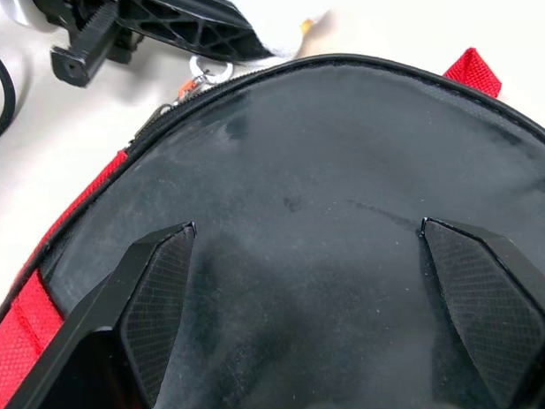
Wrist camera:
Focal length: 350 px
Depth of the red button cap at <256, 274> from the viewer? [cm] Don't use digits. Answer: not in this picture
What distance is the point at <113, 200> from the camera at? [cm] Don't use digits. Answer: twelve centimetres
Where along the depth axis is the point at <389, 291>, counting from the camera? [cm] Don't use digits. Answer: ten centimetres
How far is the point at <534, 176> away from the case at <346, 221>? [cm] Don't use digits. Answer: six centimetres
